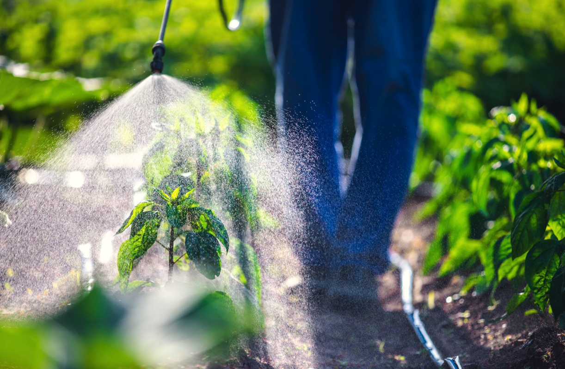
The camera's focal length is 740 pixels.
**how wide would u say the small seedling is
(Unit: m) Answer in JSON.**
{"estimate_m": 0.158}

**What is the maximum extent of the green leaf located at 135,249, in m? Answer in JSON.**
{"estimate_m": 0.111}

**Let me know the depth of the plant stem located at 171,253. (Unit: m) Answer in JSON.**
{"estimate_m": 1.104}

